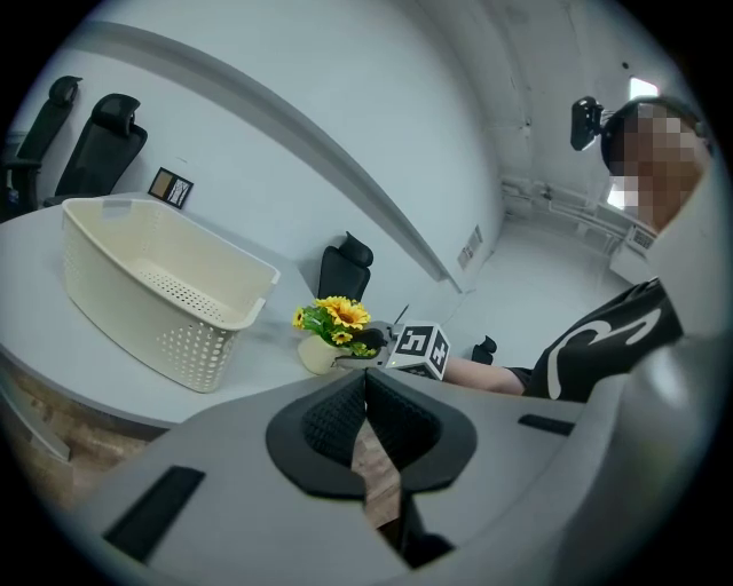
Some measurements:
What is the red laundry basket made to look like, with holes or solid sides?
The basket is cream, not red, and has holes.
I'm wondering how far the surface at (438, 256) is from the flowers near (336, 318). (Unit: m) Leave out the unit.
1.43
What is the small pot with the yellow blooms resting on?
The small pot is resting on the table.
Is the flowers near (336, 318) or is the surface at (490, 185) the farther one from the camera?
surface at (490, 185)
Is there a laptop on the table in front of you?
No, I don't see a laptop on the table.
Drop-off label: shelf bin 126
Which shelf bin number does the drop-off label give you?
The label gives shelf bin 126.
